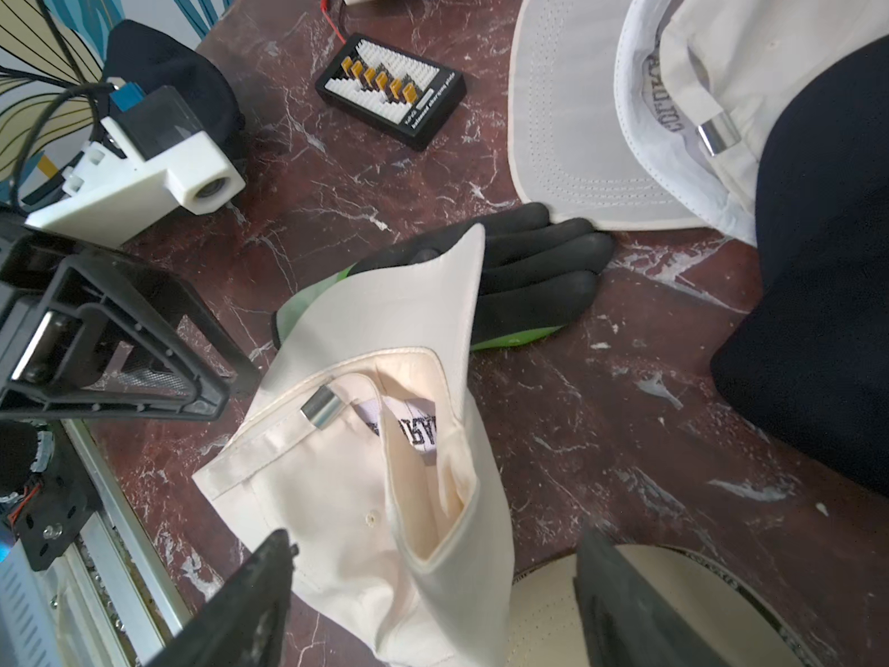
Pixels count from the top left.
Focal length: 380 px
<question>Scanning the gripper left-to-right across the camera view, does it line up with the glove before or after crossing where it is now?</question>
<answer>after</answer>
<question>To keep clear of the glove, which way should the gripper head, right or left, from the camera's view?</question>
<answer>left</answer>
